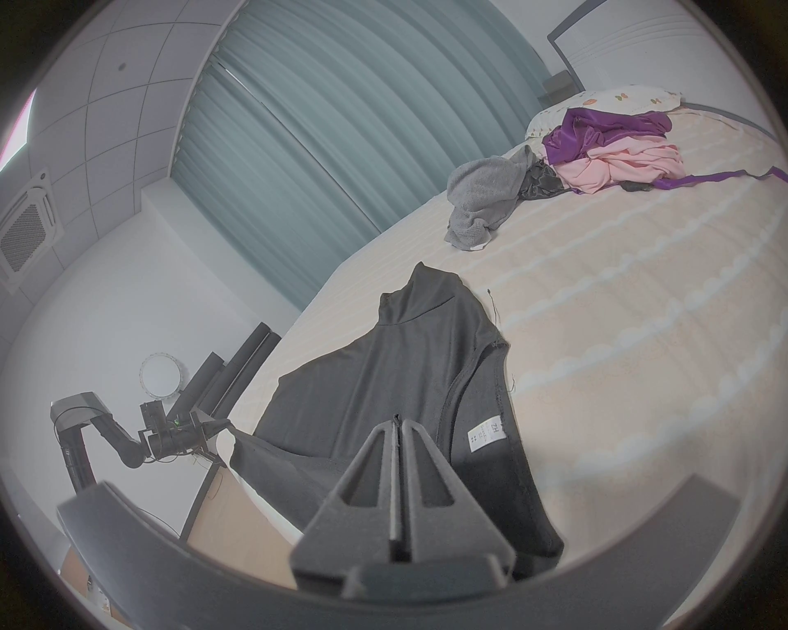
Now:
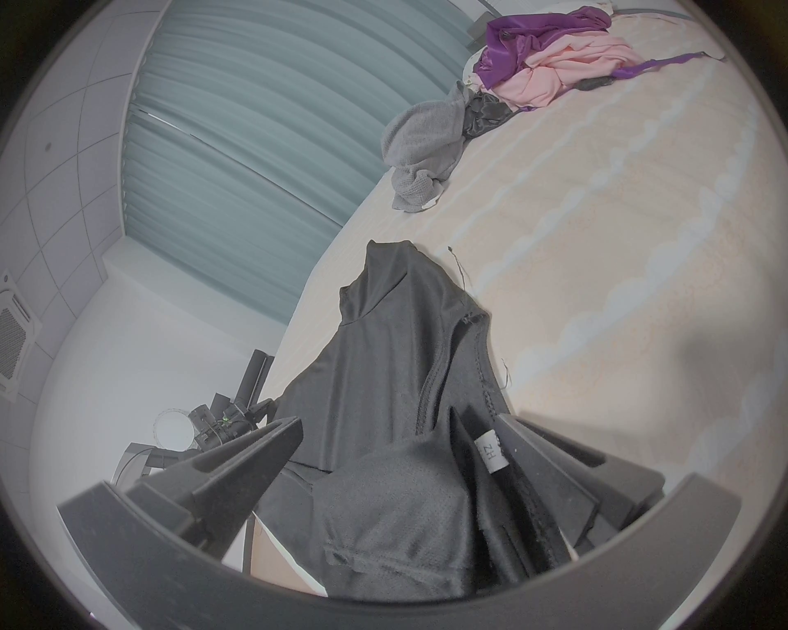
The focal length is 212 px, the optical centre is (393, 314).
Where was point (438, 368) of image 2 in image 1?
[465, 372]
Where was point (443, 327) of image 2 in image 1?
[475, 346]
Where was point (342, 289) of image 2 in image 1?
[384, 295]
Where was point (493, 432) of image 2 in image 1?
[498, 416]
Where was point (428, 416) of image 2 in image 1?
[453, 403]
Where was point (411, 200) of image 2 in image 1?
[463, 240]
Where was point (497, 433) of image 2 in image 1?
[501, 417]
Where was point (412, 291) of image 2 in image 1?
[455, 314]
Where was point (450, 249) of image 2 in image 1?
[488, 291]
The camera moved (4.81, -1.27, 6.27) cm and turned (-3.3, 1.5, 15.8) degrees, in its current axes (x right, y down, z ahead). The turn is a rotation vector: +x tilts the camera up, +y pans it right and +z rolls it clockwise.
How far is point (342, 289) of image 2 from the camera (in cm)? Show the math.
In image 1: (384, 295)
Lens distortion: small
With the camera's turn undone = (384, 295) rotated by (3.3, -1.5, -15.8) degrees = (372, 287)
Shift in x = 372 - 342 = 30 px
Pixels from centre = 372 - 393 = -21 px
Depth = (focal length * move right - pixels from centre * move ahead) / shift = (212 * 4.81 - (-21) * 6.27) / 30 = (1019.72 - (-131.67)) / 30 = 1151.39 / 30 = 38.4 cm
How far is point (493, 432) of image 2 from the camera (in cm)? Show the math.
In image 1: (498, 416)
Lens distortion: too large to triangulate
Depth: about 9.6 cm
